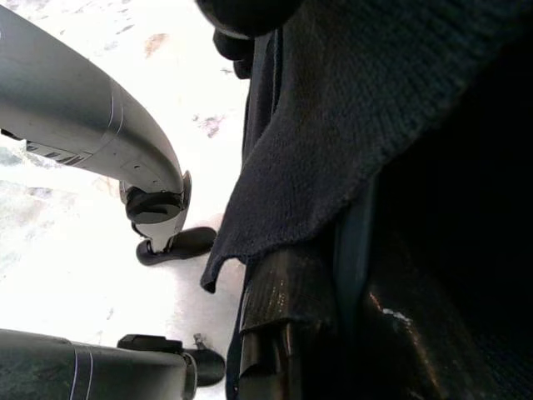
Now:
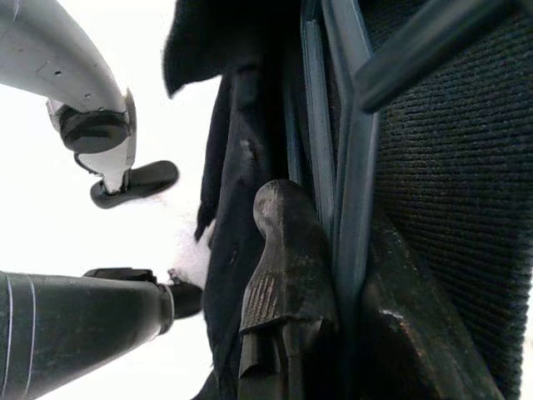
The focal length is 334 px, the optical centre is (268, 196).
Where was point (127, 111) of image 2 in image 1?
[184, 192]
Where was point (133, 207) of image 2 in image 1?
[172, 267]
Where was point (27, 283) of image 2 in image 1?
[88, 357]
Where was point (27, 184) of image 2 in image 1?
[84, 234]
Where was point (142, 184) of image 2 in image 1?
[183, 247]
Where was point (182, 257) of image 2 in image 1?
[210, 322]
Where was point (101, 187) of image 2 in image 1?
[146, 246]
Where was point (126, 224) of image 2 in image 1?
[163, 283]
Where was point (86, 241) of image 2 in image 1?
[124, 294]
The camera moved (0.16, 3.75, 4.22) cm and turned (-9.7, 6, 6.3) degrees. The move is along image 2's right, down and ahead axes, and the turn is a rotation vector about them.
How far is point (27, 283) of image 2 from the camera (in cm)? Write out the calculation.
In image 1: (88, 357)
Lens distortion: small
Without the rotation = (88, 357) rotated by (9.7, -6, -6.3) degrees = (71, 319)
Parallax in x = 71 − 27 = 44 px
Pixels from centre = 71 − 268 = -197 px
Depth = (focal length × move right − pixels from centre × move ahead) ÷ parallax = (334 × 0.16 − (-197) × 4.22) ÷ 44 = (53.44 − (-831.34)) ÷ 44 = 884.78 ÷ 44 = 20.1 cm
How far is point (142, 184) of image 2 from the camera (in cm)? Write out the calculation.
In image 1: (183, 247)
Lens distortion: small
Without the rotation = (183, 247) rotated by (9.7, -6, -6.3) degrees = (149, 202)
Parallax in y = 202 − 184 = 18 px
Pixels from centre = 202 − 196 = 6 px
Depth = (focal length × move down − pixels from centre × move ahead) ÷ parallax = (334 × 3.75 − 6 × 4.22) ÷ 18 = (1252.5 − 25.32) ÷ 18 = 1227.18 ÷ 18 = 68.2 cm
